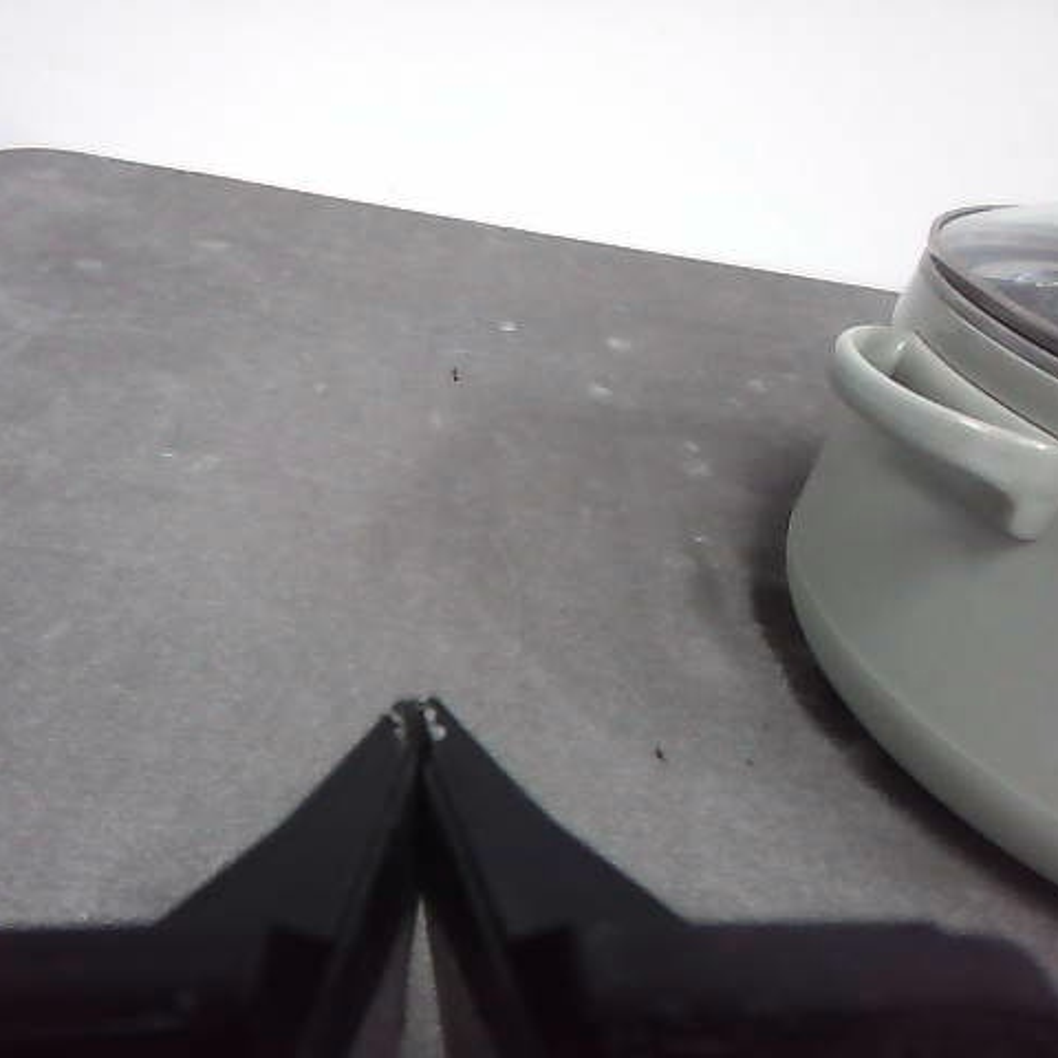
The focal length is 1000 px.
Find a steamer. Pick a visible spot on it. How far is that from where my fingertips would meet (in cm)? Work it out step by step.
Where the fingertips would meet: at (416, 732), depth: about 13.3 cm
Steamer: at (951, 642), depth: about 27.2 cm
Forward = object depth - fingertip depth = 27.2 - 13.3 = 13.9 cm
Right of the fingertips: about 14.4 cm
Down from the fingertips: about 0.4 cm
Distance = sqrt(forward^2 + right^2 + down^2) = sqrt(13.9^2 + 14.4^2 + 0.4^2) = 20.0 cm
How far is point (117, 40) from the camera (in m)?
0.704
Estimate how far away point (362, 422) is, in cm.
45.8
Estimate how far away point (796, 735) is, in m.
0.324
